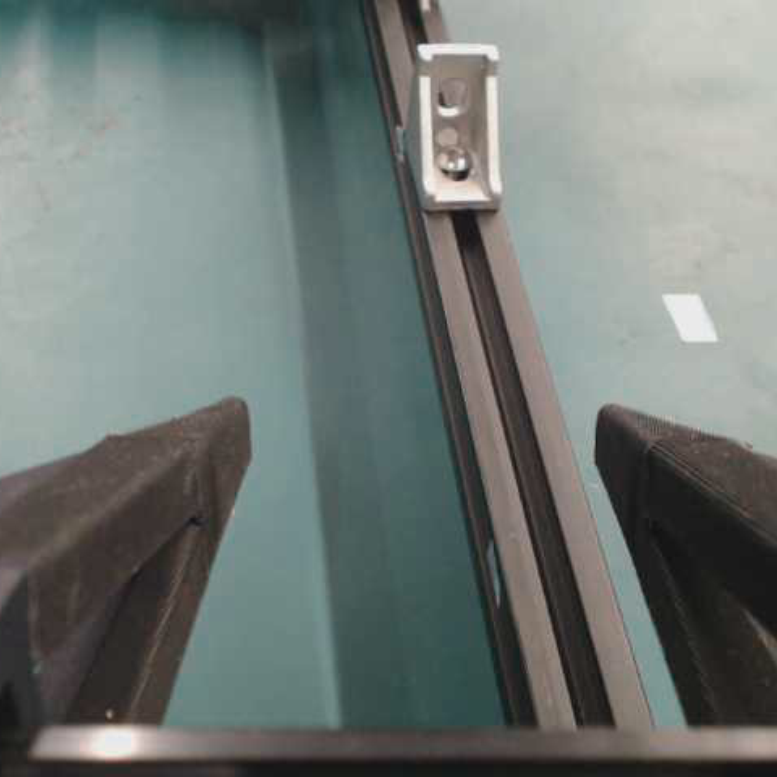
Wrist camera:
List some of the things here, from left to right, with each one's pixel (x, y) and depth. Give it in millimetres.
- silver metal corner bracket: [452, 128], 244 mm
- metal bolt: [455, 162], 242 mm

